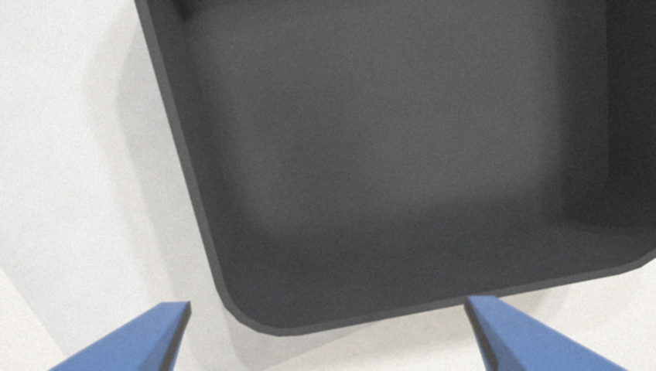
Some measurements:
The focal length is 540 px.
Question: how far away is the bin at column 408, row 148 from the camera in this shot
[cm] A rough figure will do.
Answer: 30 centimetres

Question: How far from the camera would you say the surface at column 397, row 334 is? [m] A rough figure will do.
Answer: 0.34 metres

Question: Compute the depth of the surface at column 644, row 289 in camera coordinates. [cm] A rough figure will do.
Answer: 34 centimetres

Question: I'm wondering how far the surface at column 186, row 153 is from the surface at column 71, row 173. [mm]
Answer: 103 millimetres

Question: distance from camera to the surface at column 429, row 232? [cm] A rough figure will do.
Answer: 32 centimetres

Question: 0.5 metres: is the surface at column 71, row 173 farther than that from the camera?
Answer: No

